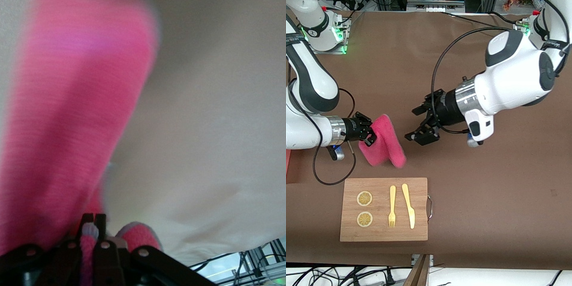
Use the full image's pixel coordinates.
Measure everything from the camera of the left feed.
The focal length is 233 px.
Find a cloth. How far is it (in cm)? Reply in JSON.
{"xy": [72, 119], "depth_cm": 18.1}
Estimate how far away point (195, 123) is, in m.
0.329
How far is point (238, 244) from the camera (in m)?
0.712
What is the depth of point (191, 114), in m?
0.317
